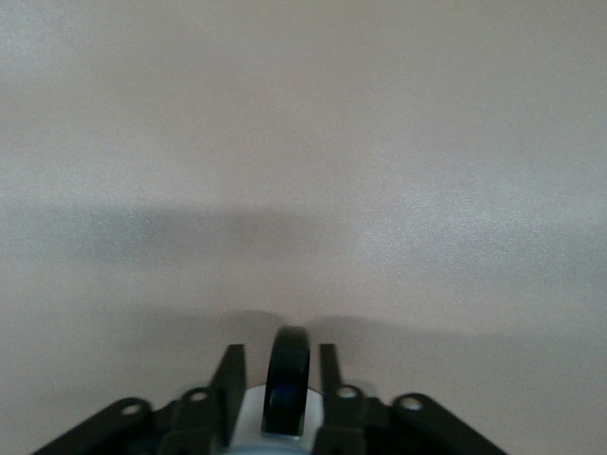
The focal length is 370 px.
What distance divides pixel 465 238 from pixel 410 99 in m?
0.086

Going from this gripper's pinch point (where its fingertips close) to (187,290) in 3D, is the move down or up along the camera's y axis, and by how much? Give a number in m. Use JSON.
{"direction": "up", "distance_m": 0.024}

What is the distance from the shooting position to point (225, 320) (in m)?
0.211

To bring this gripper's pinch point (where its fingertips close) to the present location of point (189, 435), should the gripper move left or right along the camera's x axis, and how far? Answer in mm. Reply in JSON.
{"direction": "left", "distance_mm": 18}

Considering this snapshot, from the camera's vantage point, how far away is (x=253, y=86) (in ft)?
0.700

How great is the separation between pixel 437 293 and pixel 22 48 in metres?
0.284

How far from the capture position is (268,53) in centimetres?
21.4

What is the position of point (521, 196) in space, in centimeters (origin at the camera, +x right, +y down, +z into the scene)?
(12.3, -1.8, 20.8)

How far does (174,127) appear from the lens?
0.703 feet

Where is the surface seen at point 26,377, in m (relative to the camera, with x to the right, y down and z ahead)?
(-0.164, 0.087, 0.213)

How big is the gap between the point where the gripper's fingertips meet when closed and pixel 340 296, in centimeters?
5.9

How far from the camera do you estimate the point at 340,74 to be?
0.212 meters

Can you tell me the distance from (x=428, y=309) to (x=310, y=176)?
0.101 m

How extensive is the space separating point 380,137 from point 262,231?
8.7cm

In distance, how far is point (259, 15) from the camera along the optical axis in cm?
21.4

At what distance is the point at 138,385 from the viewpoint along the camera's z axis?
0.693ft

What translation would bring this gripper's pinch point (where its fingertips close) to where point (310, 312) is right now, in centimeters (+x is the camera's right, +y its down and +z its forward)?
(1.4, -1.2, 4.6)

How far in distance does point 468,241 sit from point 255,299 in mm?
126

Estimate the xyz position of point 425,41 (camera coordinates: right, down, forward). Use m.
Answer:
(0.070, -0.109, 0.212)

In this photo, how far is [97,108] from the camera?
0.707 ft

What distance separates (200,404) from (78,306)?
5.64 inches

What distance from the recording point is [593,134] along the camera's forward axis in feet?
0.682
